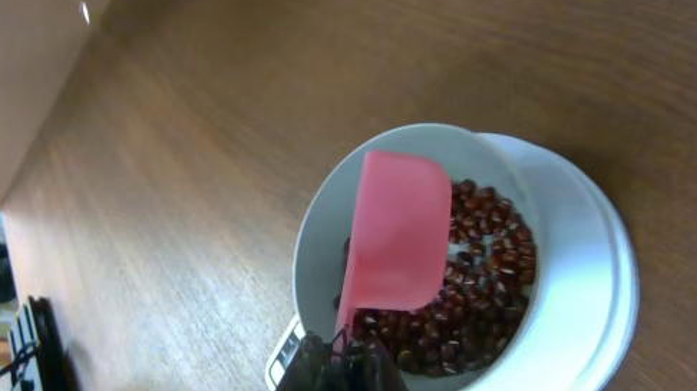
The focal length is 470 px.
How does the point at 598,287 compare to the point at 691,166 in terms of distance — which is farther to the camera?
the point at 691,166

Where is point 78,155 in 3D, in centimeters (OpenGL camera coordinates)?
(-40.6, 6.1, -69.8)

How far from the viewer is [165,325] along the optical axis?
437mm

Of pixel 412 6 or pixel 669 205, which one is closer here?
pixel 669 205

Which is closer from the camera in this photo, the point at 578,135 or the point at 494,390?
the point at 494,390

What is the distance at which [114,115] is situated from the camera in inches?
25.94

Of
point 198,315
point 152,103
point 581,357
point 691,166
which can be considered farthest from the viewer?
point 152,103

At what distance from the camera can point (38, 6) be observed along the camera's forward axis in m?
0.764

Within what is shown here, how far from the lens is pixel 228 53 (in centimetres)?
51.0

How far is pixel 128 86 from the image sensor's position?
2.151ft

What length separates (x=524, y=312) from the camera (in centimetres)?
20.2

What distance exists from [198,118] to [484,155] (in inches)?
15.21

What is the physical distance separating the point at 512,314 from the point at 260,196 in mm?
255

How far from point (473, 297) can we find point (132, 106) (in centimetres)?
56.7

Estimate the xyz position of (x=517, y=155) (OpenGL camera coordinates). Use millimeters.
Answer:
(82, 20, -226)

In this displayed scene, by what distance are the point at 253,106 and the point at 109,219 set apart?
0.259 meters

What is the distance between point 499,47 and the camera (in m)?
0.301

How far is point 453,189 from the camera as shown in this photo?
239 millimetres

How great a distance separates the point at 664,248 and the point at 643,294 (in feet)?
0.078

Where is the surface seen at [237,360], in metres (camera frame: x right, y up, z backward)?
(-0.087, -0.129, -0.365)

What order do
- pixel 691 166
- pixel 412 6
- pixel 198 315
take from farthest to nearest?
pixel 198 315
pixel 412 6
pixel 691 166

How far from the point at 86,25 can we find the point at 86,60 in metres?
0.068

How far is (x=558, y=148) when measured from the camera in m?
0.259
